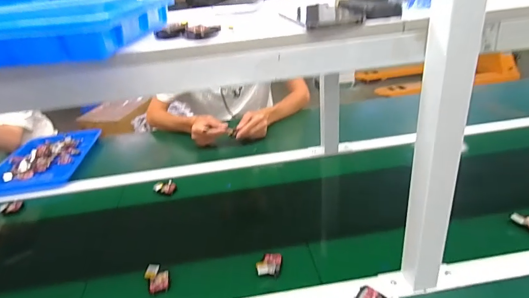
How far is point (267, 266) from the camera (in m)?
0.59
